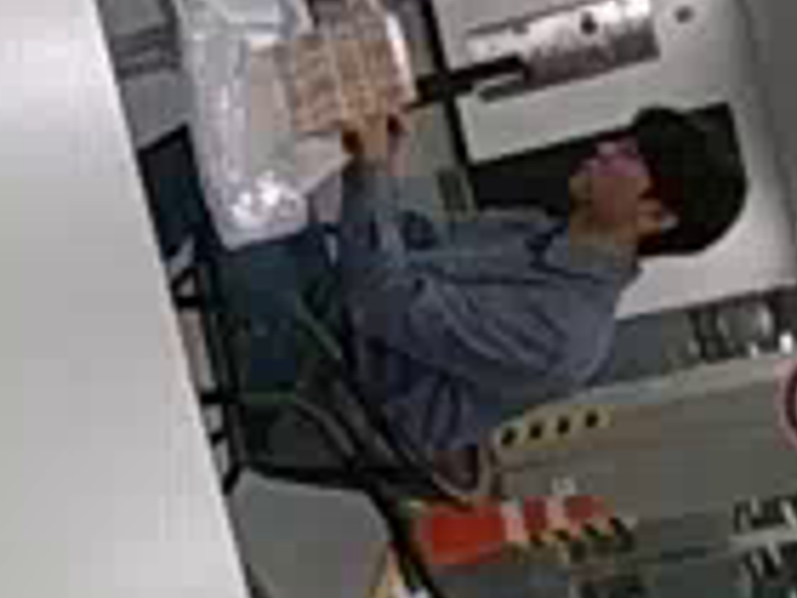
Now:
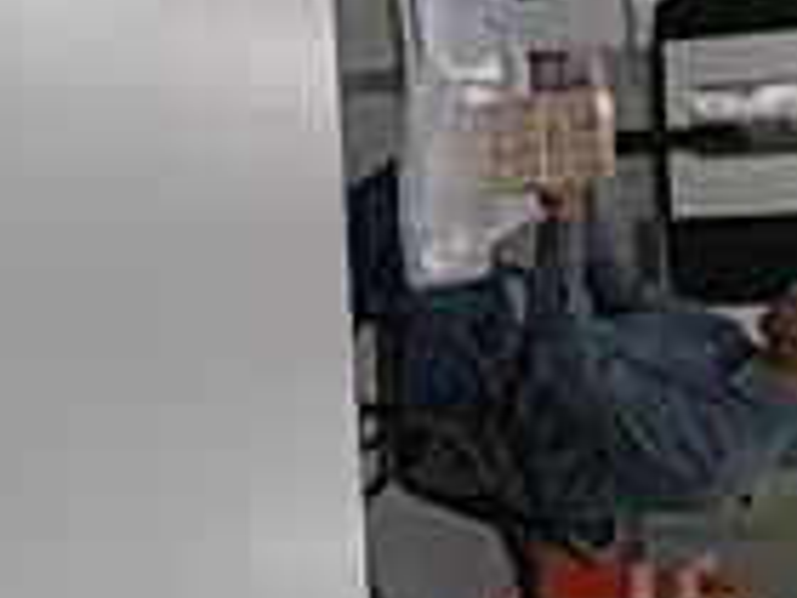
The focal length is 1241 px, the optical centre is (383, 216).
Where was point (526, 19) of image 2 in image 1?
out of view
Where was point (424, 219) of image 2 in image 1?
[227, 172]
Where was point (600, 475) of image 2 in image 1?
[452, 400]
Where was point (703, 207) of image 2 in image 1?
[497, 147]
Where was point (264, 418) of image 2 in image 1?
[82, 396]
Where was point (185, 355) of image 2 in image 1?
out of view
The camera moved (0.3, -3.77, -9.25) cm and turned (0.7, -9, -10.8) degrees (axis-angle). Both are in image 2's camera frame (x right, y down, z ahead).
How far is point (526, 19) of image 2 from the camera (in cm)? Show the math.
Match in image 1: out of view, so can't triangulate
Estimated depth ~ 169.3 cm
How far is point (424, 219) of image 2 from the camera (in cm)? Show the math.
Match in image 1: (227, 172)
Lens distortion: small
With the camera's turn undone = (227, 172) rotated by (-0.7, 9, 10.8) degrees = (431, 177)
Parallax in y = 177 - 219 = -42 px
Pixels from centre = 177 - 216 = -39 px
Depth = (focal length * move down - pixels from centre * move ahead) / parallax = (1241 * (-3.77) - (-39) * (-9.25)) / (-42) = (-4678.57 - 360.75) / (-42) = -5039.32 / (-42) = 120.0 cm
